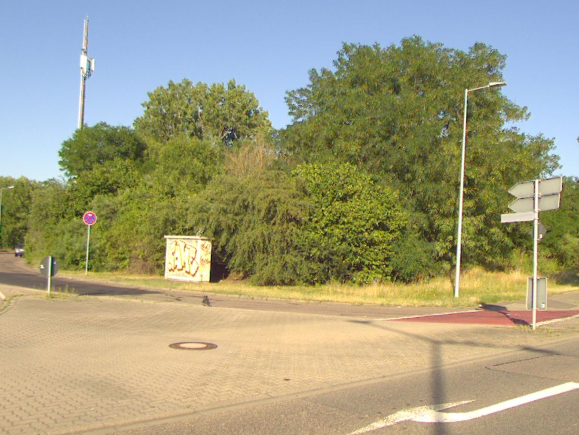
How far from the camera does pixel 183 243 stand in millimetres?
27981

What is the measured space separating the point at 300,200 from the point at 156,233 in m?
8.22

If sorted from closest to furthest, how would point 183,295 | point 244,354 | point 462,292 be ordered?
1. point 244,354
2. point 183,295
3. point 462,292

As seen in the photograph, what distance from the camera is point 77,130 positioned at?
4315cm

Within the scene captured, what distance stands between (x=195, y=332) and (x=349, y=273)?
1765cm

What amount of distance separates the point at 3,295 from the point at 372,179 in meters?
22.7

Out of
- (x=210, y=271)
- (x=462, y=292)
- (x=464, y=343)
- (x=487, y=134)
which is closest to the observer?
(x=464, y=343)

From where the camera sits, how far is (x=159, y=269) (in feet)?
101

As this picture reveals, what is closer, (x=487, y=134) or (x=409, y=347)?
(x=409, y=347)

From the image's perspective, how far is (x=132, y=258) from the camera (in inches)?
1224

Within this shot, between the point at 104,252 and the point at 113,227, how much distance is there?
1.51 metres

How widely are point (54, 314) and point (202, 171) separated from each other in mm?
24507

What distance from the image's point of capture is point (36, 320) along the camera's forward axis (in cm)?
1153

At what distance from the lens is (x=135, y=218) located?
106 feet

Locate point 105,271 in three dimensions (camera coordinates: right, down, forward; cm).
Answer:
(-974, 274, 3095)

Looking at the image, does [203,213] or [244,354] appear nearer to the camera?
[244,354]

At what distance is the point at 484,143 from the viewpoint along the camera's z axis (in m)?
32.5

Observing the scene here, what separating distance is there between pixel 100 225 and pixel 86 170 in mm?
6778

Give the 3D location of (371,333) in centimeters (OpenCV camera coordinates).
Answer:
(160, 216, 1143)

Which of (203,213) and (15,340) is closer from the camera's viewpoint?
(15,340)

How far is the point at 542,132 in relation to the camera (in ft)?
125

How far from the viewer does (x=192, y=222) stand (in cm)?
2696

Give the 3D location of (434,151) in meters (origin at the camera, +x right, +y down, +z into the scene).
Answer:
(7.21, -3.14, 30.15)
